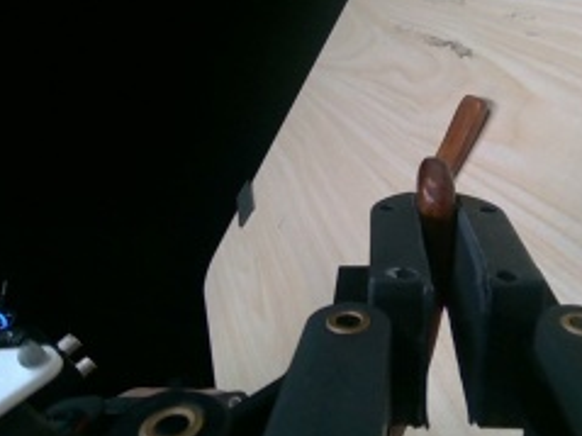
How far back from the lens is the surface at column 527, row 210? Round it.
17 centimeters.

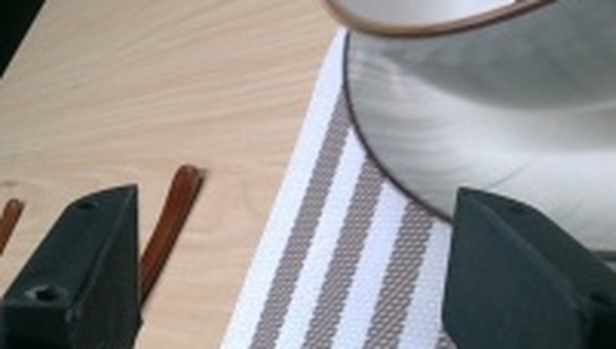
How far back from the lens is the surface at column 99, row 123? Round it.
41 centimeters.

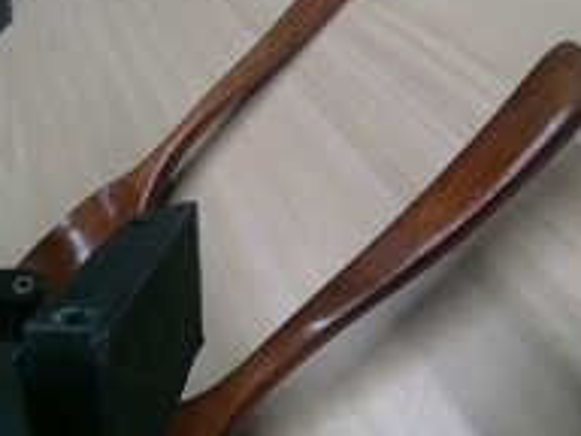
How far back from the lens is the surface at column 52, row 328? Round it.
7 centimeters.

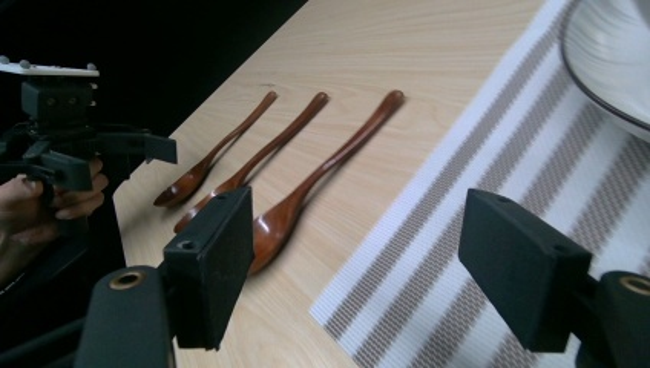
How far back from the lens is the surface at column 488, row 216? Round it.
9 centimeters.

